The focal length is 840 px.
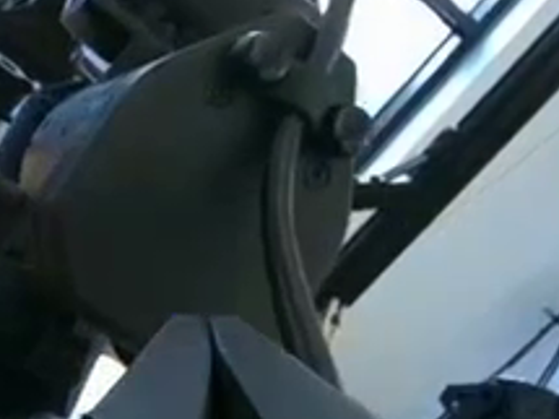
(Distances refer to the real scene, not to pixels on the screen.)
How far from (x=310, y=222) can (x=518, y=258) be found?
11.311 ft

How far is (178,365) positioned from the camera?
0.288 ft

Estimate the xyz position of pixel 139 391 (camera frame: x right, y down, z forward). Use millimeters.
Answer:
(-14, 17, 80)

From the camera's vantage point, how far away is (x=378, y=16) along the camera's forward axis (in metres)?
3.68

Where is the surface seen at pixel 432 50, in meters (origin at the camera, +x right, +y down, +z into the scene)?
(0.623, -0.669, 3.724)

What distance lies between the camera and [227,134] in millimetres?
186

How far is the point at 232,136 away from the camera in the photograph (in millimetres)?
186

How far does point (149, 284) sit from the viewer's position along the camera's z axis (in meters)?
0.17

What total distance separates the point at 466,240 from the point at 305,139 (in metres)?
3.37

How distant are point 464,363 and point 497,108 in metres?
2.98

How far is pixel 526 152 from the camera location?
3419mm

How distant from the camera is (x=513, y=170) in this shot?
11.269ft

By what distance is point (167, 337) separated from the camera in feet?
0.32

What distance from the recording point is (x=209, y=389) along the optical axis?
0.279 feet

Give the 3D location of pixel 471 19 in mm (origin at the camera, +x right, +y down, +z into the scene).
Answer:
(769, -784, 3669)

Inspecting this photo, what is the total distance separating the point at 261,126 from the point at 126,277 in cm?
4.5

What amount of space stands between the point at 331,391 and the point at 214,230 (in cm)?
10.2
